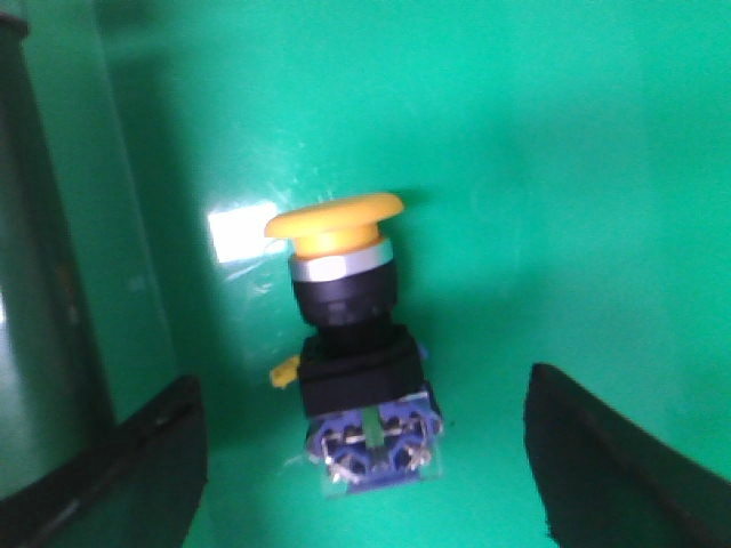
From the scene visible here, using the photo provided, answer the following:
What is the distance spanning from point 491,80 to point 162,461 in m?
0.14

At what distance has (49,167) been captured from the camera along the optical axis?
0.406 ft

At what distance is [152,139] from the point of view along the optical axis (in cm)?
17.5

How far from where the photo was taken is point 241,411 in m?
0.18

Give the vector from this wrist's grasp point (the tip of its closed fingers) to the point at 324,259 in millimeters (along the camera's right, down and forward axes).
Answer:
(-13, -32, 36)

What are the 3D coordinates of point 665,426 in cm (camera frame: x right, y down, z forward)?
(10.0, 5.4, 18.6)

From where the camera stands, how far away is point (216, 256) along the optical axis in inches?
7.02

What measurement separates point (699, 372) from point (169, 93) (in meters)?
0.19

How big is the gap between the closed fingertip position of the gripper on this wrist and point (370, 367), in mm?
39

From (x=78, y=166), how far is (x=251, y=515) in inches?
4.69

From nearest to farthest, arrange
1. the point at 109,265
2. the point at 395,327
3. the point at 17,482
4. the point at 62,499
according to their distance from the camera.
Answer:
the point at 62,499 < the point at 17,482 < the point at 109,265 < the point at 395,327

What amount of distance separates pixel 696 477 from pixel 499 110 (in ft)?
0.42

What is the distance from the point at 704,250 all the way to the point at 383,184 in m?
0.11

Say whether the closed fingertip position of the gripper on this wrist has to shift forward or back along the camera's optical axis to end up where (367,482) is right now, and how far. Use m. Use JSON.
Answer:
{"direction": "forward", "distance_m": 0.040}

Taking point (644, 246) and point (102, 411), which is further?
point (644, 246)

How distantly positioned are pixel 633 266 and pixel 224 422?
14.1cm

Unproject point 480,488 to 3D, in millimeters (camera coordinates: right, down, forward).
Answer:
(39, 74, 185)

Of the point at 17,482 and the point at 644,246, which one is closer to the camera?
the point at 17,482

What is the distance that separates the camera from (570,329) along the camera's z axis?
0.18 m

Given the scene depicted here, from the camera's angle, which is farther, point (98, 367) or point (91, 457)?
point (98, 367)

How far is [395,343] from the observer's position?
0.16 metres

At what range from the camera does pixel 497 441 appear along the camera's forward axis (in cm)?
18.5

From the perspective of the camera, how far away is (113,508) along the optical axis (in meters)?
0.07

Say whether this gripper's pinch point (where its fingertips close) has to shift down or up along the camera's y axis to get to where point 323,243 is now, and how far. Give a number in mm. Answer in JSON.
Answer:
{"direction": "up", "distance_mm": 37}

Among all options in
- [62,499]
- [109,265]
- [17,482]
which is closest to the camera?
[62,499]

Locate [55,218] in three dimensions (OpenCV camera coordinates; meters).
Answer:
(-0.066, -0.009, 0.122)

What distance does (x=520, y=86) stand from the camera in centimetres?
17.9
